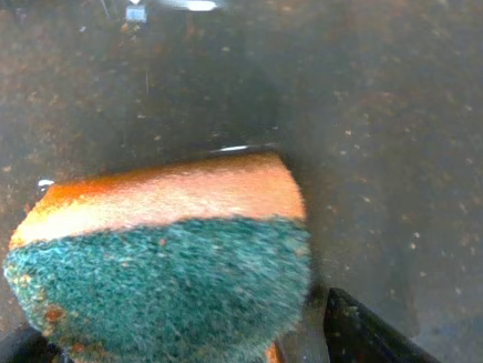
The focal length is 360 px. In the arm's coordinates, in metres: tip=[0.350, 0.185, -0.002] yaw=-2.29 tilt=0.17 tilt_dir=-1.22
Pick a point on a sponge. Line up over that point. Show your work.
Sponge: pixel (156, 263)
Going straight down, the gripper lands at: (204, 309)
Gap right in the image ≈ -0.010 m
Gap up in the image ≈ 0.027 m
Image right, in the arm's axes = (cos(yaw), sin(yaw)) = (cos(-2.29), sin(-2.29)) = (-0.659, -0.752)
Image up, in the arm's axes = (-sin(yaw), cos(yaw)) = (0.752, -0.659)
Move = gap right × image right + gap up × image up = -0.010 × (-0.659, -0.752) + 0.027 × (0.752, -0.659) = (0.027, -0.010) m
New position = tip + move = (0.350, 0.185) + (0.027, -0.010) = (0.377, 0.175) m
Distance to move = √(0.027² + (-0.010)²) = 0.029 m
Lined up to begin with (within 0.02 m)? 0.029 ≥ 0.02, so no
